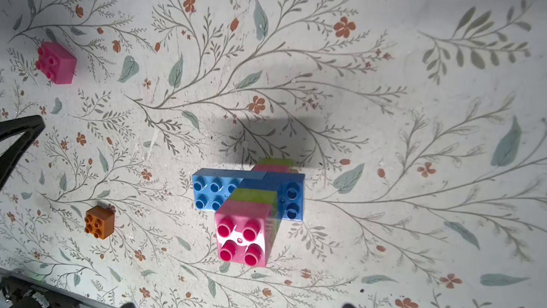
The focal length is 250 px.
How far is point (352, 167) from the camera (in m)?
0.230
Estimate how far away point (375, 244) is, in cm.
24.4
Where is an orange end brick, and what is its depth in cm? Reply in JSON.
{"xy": [99, 219], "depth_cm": 34.1}
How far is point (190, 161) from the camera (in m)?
0.286
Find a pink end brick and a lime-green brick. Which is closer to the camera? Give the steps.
Pink end brick: pixel (57, 62), depth ≈ 28.0 cm
Lime-green brick: pixel (286, 162), depth ≈ 24.9 cm
Comparison: 24.9 < 28.0
Closer: lime-green brick
